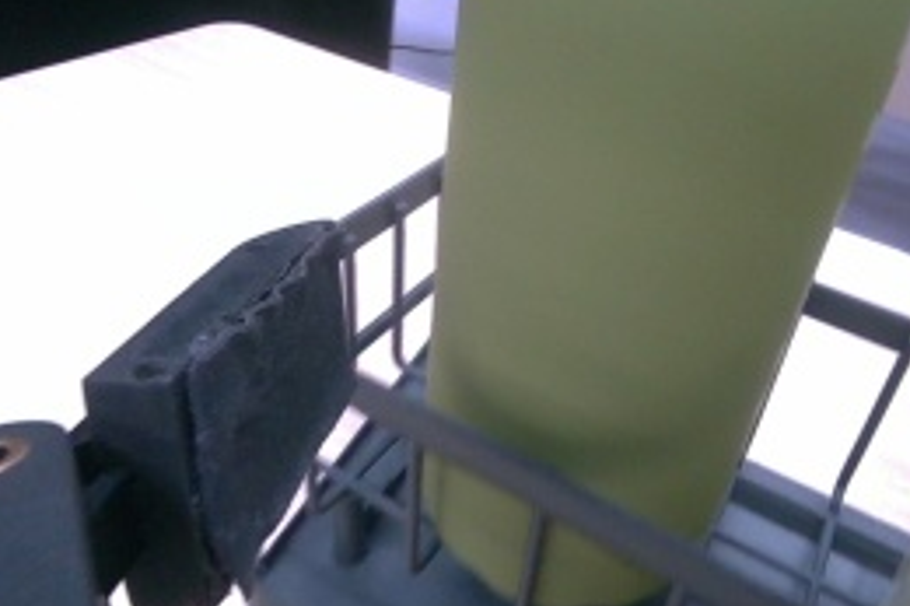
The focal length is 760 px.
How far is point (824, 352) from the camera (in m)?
0.331
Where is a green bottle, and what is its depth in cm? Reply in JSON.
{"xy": [687, 138], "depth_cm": 10.0}
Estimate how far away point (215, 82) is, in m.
0.459
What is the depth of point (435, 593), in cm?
19.1
